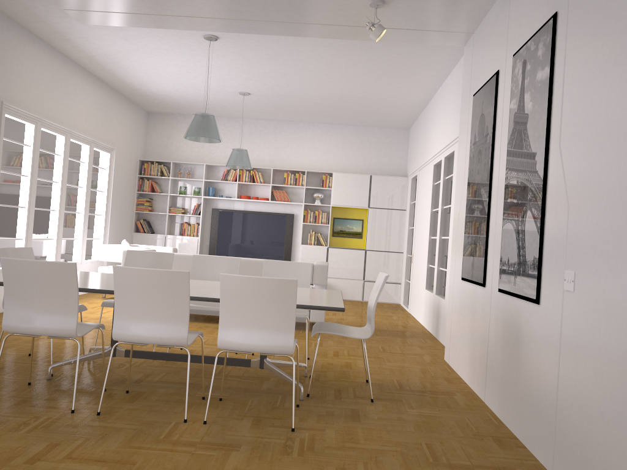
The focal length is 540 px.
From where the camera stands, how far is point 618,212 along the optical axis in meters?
2.44

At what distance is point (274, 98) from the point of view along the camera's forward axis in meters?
9.31

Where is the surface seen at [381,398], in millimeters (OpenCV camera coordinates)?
(517, 1327, 4112)

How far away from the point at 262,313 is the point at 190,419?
81cm

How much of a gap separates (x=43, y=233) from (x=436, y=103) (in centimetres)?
595

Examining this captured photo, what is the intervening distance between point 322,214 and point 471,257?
19.7ft

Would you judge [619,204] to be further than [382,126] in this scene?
No

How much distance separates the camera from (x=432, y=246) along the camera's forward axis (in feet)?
25.9

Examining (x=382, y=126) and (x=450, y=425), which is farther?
(x=382, y=126)

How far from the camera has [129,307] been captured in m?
3.36

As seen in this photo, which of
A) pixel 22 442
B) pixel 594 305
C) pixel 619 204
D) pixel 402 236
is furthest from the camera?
pixel 402 236

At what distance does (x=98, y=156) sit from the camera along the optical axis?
9077 mm

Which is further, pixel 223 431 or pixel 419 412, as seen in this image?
pixel 419 412

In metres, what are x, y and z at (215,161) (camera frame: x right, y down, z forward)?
(-2.00, -1.26, 11.11)

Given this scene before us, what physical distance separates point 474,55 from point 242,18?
2.33 m

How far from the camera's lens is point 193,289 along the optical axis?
4.15m

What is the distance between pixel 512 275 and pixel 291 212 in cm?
748

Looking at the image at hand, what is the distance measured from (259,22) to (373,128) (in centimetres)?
579

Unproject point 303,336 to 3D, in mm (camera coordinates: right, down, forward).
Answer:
(-120, 1339, 6447)

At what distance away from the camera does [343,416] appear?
11.9ft

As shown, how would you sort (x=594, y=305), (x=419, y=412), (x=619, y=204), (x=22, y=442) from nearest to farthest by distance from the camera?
(x=619, y=204), (x=594, y=305), (x=22, y=442), (x=419, y=412)

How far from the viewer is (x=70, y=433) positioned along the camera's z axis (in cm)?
301

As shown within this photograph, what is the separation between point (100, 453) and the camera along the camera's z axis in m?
2.79
